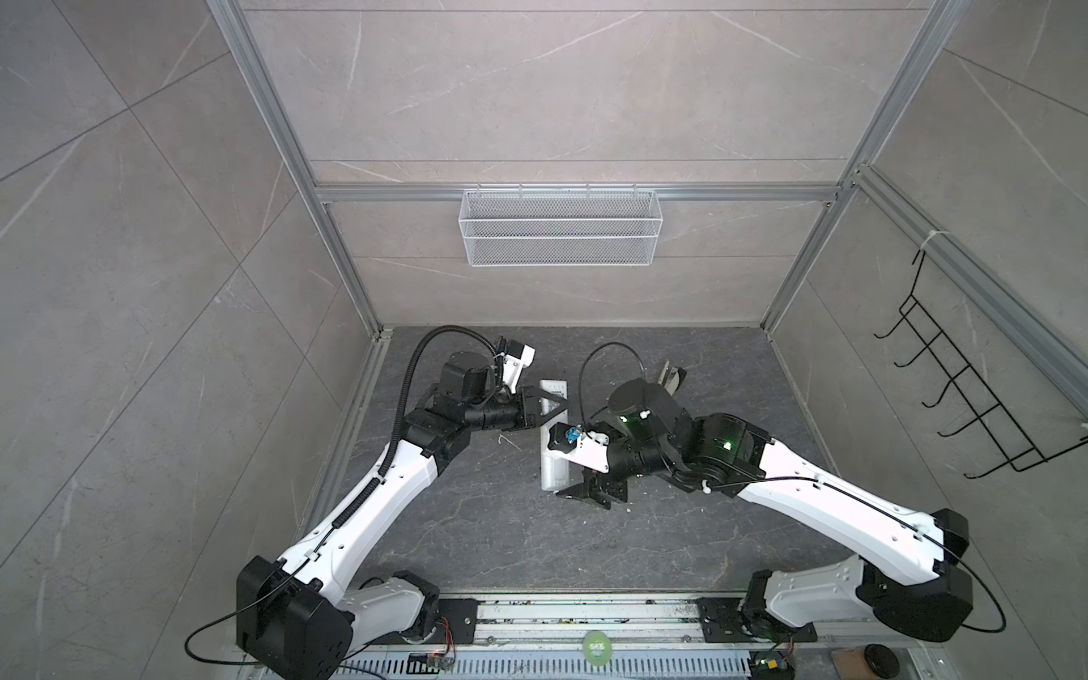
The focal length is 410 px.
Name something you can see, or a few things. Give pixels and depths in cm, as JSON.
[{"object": "small white bent wire", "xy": [500, 435], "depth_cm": 99.9}, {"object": "aluminium mounting rail", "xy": [499, 621], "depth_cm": 76.3}, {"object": "green circuit board", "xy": [771, 664], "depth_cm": 71.5}]
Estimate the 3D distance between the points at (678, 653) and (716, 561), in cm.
18.3
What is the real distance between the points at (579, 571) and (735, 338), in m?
0.787
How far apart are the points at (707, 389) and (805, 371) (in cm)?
26.8
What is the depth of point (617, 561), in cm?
82.1
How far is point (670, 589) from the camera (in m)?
0.788
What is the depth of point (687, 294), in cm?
118.4
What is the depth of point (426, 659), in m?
0.721
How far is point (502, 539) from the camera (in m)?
0.848
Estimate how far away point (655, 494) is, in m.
0.906
